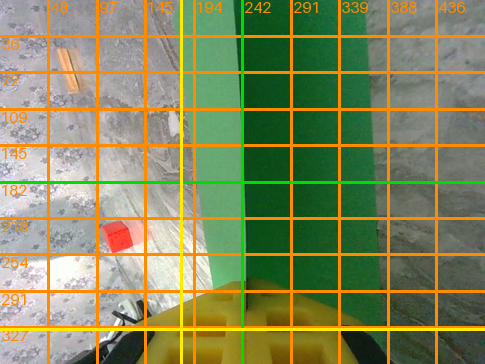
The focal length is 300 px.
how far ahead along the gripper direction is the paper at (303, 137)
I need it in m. 0.011 m.
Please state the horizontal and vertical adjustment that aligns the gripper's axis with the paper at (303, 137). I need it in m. Right: 0.016 m; up: 0.048 m.
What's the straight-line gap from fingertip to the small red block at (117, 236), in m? 0.381 m.
